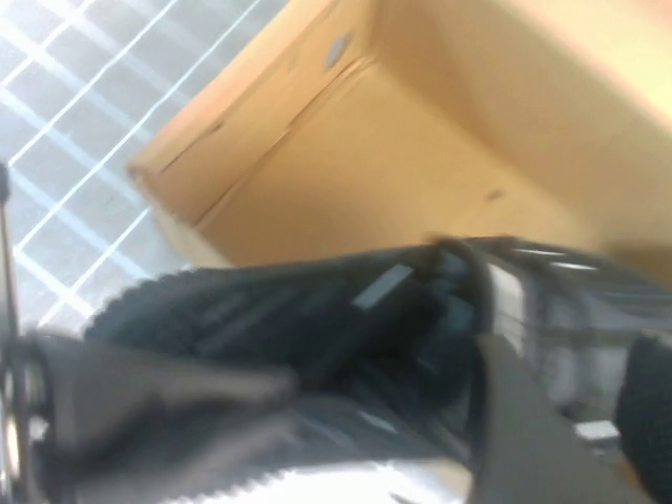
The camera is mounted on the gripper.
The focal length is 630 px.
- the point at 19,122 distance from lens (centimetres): 45.4
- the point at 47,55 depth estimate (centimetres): 46.9
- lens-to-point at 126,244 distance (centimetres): 43.6
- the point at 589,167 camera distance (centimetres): 40.7
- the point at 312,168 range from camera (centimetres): 46.0
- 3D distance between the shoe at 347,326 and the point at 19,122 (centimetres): 36.7
